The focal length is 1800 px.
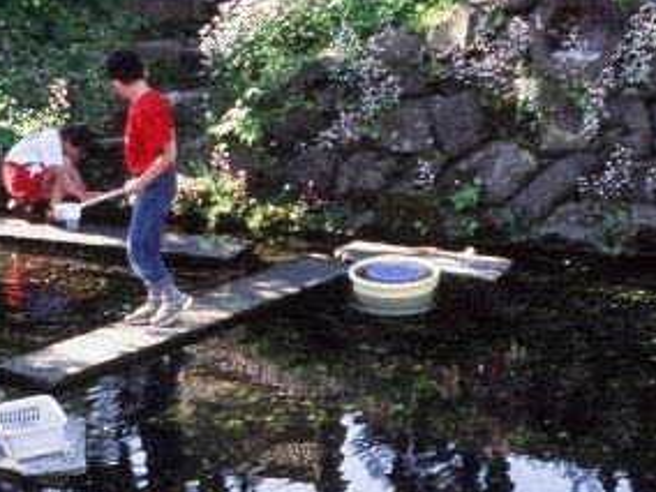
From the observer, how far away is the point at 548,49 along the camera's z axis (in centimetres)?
1394

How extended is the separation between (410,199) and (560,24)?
5.90 ft

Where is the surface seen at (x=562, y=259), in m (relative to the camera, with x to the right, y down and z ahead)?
(1.72, 0.10, 13.26)

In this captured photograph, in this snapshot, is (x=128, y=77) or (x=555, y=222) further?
(x=555, y=222)

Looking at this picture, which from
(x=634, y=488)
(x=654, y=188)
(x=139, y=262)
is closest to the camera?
(x=634, y=488)

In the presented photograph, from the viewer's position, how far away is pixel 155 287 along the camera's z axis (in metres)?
11.5

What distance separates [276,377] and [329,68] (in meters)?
4.12

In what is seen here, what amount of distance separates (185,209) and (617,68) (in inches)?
139

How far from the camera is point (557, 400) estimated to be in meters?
10.6

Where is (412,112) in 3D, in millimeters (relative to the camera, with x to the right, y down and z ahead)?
(666, -1059, 14224)

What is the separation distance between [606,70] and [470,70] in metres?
1.09

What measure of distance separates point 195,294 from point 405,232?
224cm

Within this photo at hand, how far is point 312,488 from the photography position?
9.38 m

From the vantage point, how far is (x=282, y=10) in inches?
592

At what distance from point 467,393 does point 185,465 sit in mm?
1914

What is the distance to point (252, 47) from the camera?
49.1 ft

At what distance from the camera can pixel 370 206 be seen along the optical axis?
558 inches

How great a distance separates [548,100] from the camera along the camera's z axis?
1385 centimetres

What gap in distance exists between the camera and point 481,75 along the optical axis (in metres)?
14.1

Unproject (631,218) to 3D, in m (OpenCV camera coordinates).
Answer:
(2.25, -0.21, 13.41)

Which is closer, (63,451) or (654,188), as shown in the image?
(63,451)

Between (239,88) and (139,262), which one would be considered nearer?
(139,262)

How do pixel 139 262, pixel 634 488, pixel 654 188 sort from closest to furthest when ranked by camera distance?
1. pixel 634 488
2. pixel 139 262
3. pixel 654 188
